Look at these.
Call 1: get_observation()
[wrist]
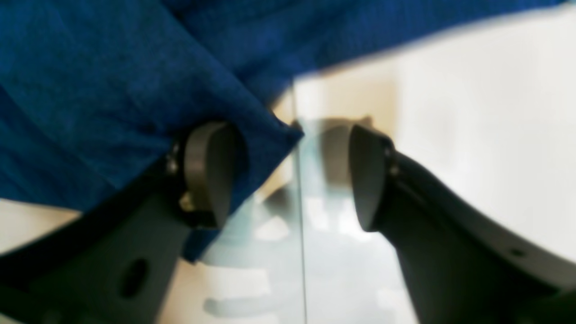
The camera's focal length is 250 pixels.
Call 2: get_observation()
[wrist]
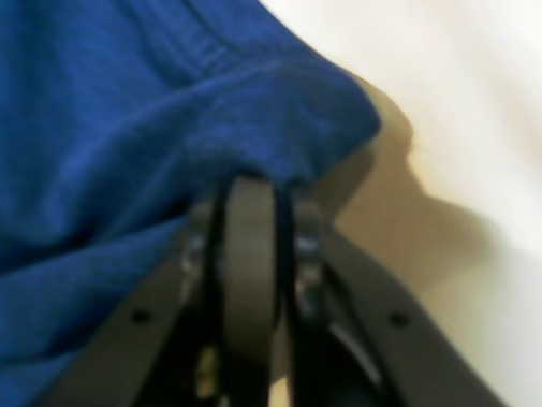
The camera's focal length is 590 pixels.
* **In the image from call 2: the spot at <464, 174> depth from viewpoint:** 13.9 centimeters
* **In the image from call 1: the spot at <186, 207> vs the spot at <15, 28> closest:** the spot at <186, 207>
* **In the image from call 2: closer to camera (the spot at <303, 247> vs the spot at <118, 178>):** the spot at <303, 247>
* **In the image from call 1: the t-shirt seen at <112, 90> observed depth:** 11.0 centimeters
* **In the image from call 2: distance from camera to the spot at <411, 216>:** 14.5 centimeters
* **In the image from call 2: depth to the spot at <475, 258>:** 14.0 centimeters
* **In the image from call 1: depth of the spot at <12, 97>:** 11.7 centimeters
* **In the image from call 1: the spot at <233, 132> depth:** 10.9 centimeters
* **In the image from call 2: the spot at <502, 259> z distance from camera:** 13.8 centimeters
